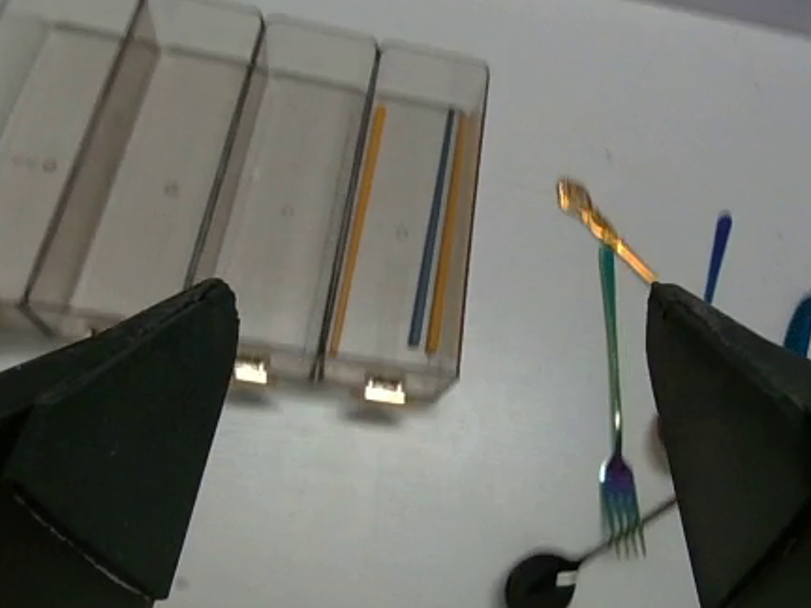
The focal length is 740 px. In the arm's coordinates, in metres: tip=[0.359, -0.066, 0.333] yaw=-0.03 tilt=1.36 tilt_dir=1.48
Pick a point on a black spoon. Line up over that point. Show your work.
Black spoon: at (539, 588)
Spot straight below the gripper: (319, 489)
Gap right in the picture ~ 0.130 m
Gap up in the picture ~ -0.053 m
Picture right, in the arm's axes = (cos(yaw), sin(yaw)) = (cos(-0.03), sin(-0.03)) = (1.000, -0.030)
Picture up, in the arm's axes = (-sin(yaw), cos(yaw)) = (0.030, 1.000)
Move = gap right * picture right + gap up * picture up = 0.130 * (1.000, -0.030) + (-0.053) * (0.030, 1.000) = (0.128, -0.057) m
Target = tip + move = (0.359, -0.066) + (0.128, -0.057) = (0.487, -0.123) m
Distance to move = sqrt(0.128**2 + (-0.057)**2) = 0.140 m
Lined up before the move (within 0.02 m)? 0.140 >= 0.02, so no
